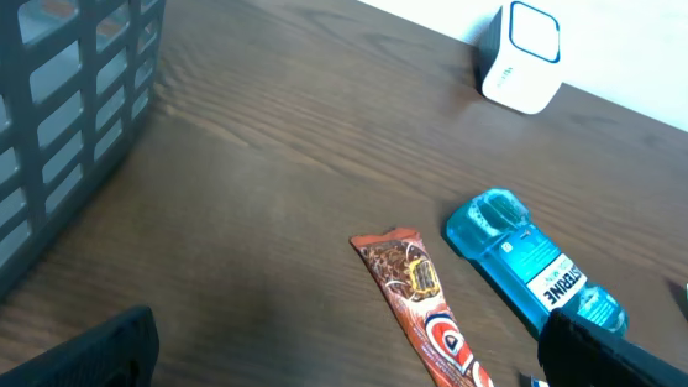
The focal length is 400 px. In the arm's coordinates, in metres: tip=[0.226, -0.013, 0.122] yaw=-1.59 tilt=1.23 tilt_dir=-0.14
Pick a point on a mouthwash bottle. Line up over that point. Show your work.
Mouthwash bottle: at (520, 261)
Spot straight below the gripper: below the picture
Gap right in the picture: about 0.169 m
Gap up in the picture: about 0.118 m
Picture right, in the arm's axes = (cos(yaw), sin(yaw)) = (cos(-1.59), sin(-1.59)) = (-0.019, -1.000)
Picture up, in the arm's axes = (-sin(yaw), cos(yaw)) = (1.000, -0.019)
Move = gap right * picture right + gap up * picture up = 0.169 * (-0.019, -1.000) + 0.118 * (1.000, -0.019) = (0.115, -0.171) m
Target = tip + move = (0.226, -0.013) + (0.115, -0.171) = (0.341, -0.184) m
Distance to move = sqrt(0.115^2 + (-0.171)^2) = 0.206 m
Lined up before moving (within 0.02 m)? 0.206 >= 0.02, so no
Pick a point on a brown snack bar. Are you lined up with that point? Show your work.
Brown snack bar: at (394, 255)
Spot straight below the gripper: below the picture
Gap right in the picture: about 0.076 m
Gap up in the picture: about 0.110 m
Picture right, in the arm's axes = (cos(yaw), sin(yaw)) = (cos(-1.59), sin(-1.59)) = (-0.019, -1.000)
Picture up, in the arm's axes = (-sin(yaw), cos(yaw)) = (1.000, -0.019)
Move = gap right * picture right + gap up * picture up = 0.076 * (-0.019, -1.000) + 0.110 * (1.000, -0.019) = (0.109, -0.078) m
Target = tip + move = (0.226, -0.013) + (0.109, -0.078) = (0.335, -0.091) m
Distance to move = sqrt(0.109^2 + (-0.078)^2) = 0.134 m
Lined up (within 0.02 m)? 0.134 >= 0.02, so no
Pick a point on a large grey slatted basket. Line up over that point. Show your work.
Large grey slatted basket: at (53, 25)
Spot straight below the gripper: below the picture
Gap right in the picture: about -0.102 m
Gap up in the picture: about 0.088 m
Picture right, in the arm's axes = (cos(yaw), sin(yaw)) = (cos(-1.59), sin(-1.59)) = (-0.019, -1.000)
Picture up, in the arm's axes = (-sin(yaw), cos(yaw)) = (1.000, -0.019)
Move = gap right * picture right + gap up * picture up = -0.102 * (-0.019, -1.000) + 0.088 * (1.000, -0.019) = (0.090, 0.100) m
Target = tip + move = (0.226, -0.013) + (0.090, 0.100) = (0.316, 0.087) m
Distance to move = sqrt(0.090^2 + 0.100^2) = 0.135 m
Lined up before moving (within 0.02 m)? 0.135 >= 0.02, so no
